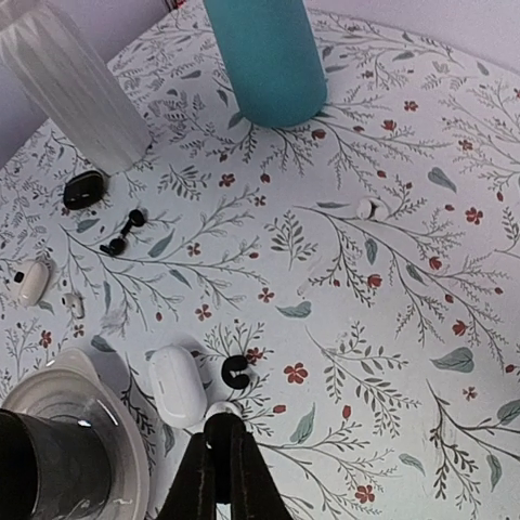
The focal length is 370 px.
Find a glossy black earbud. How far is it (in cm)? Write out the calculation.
Pixel: (236, 363)
Edge pixels: (235, 356), (235, 389)
Apparent size = 389 - 356 = 33 px
Actual size ≈ 2.5 cm
Distance = focal length * actual size / apparent size = 370 * 2.5 / 33 = 28.0 cm
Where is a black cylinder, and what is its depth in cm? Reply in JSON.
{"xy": [13, 466], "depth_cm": 23.5}
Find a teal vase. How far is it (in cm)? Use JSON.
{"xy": [265, 42], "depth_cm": 27.9}
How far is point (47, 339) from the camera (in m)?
0.351
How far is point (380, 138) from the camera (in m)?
0.325
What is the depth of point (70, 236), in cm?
40.5
